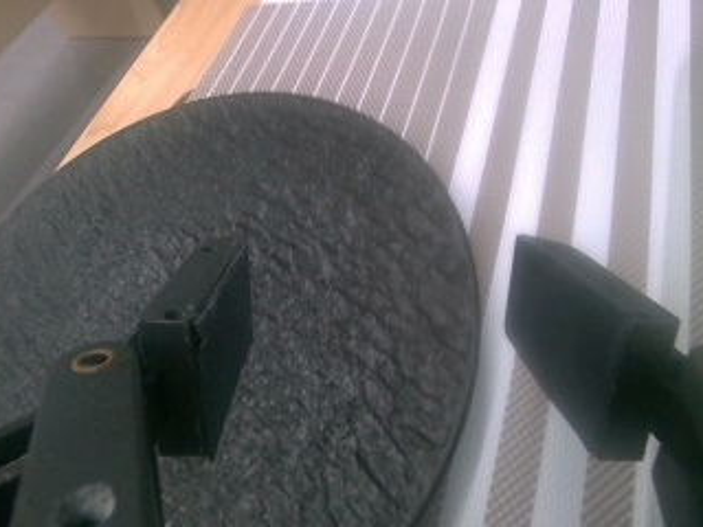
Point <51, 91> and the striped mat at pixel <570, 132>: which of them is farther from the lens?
That would be point <51, 91>.
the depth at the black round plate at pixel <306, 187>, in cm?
18.3cm.
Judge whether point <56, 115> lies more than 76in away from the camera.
no
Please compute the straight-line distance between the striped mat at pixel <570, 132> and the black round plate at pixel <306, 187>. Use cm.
That's roughly 10.3cm.
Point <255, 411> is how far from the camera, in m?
It's roughly 0.147m from the lens.
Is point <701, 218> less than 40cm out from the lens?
yes
